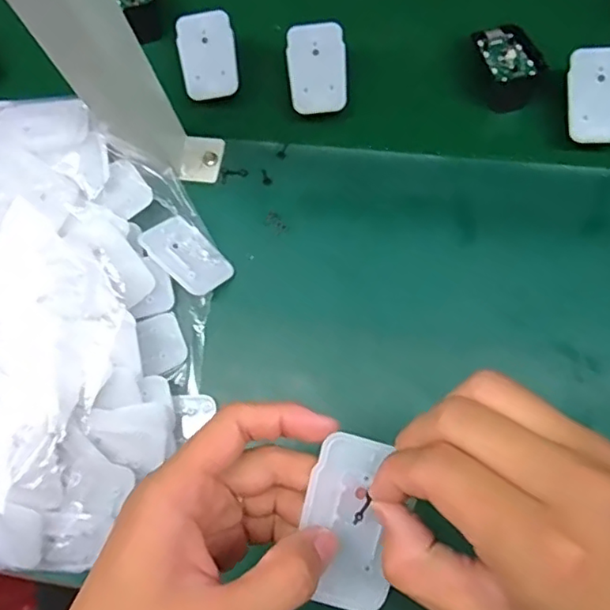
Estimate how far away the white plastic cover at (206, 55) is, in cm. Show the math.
Opposite edges: (199, 12), (215, 99)
Actual size ≈ 7.2 cm
Size in the image = sqrt((215 - 199)^2 + (99 - 12)^2) = 88 px
Focal length ≈ 580 px
Depth = focal length * actual size / size in the image = 580 * 7.2 / 88 = 47.5 cm
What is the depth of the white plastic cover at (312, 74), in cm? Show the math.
Opposite edges: (312, 23), (322, 114)
Actual size ≈ 7.2 cm
Size in the image = sqrt((322 - 312)^2 + (114 - 23)^2) = 92 px
Depth = focal length * actual size / size in the image = 580 * 7.2 / 92 = 45.4 cm
